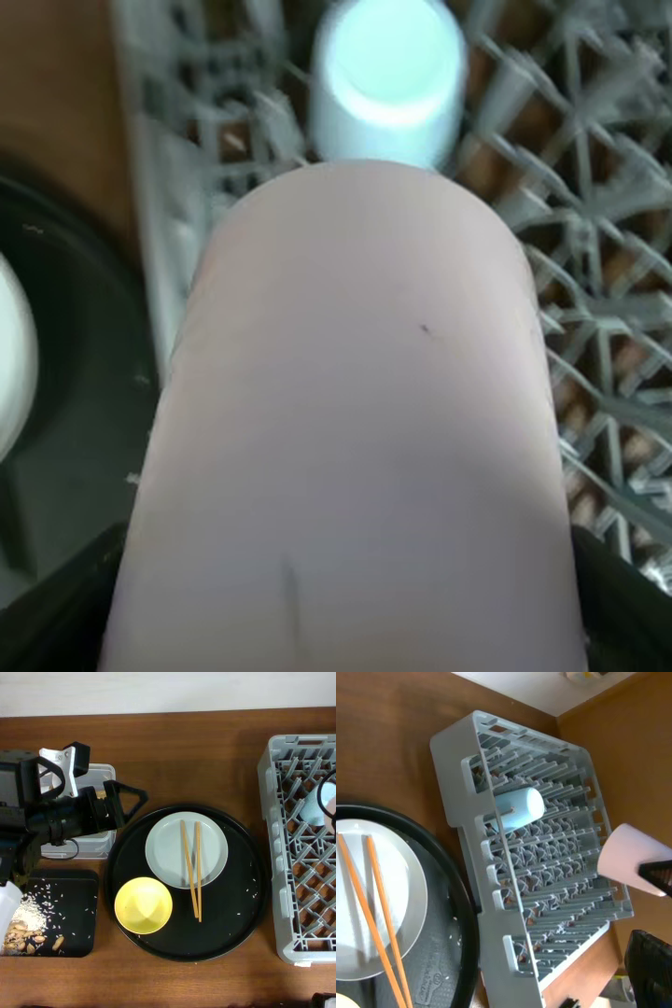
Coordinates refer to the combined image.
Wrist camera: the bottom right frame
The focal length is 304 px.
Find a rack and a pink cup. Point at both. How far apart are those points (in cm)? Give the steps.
Rack: at (556, 887), depth: about 68.4 cm
Pink cup: at (634, 858), depth: about 38.5 cm
Difference in the image plane: about 8.5 cm
Depth difference = 68.4 - 38.5 = 29.9 cm
Straight-line distance = sqrt(difference in the image plane^2 + depth difference^2) = sqrt(8.5^2 + 29.9^2) = 31.1 cm
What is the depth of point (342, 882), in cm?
36.5
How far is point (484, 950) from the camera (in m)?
0.490
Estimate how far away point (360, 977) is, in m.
0.337
